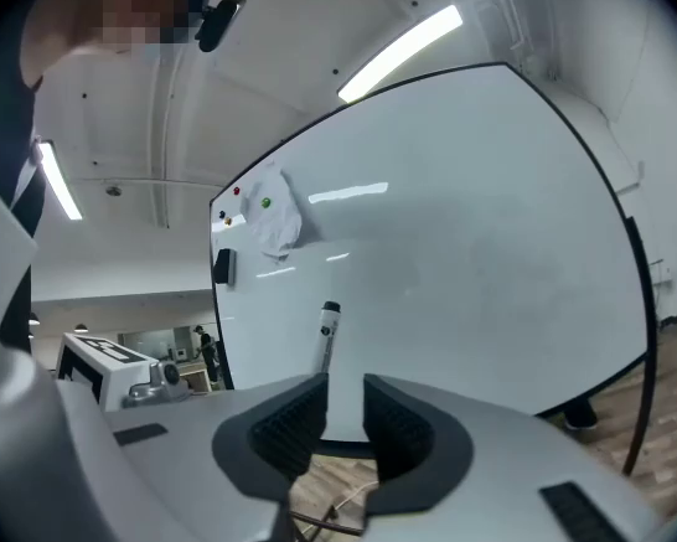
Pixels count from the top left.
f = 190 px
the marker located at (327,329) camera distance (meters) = 0.144
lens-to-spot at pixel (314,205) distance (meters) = 0.468
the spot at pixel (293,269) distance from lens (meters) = 0.469
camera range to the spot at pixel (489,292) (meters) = 0.284
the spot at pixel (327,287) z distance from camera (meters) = 0.421
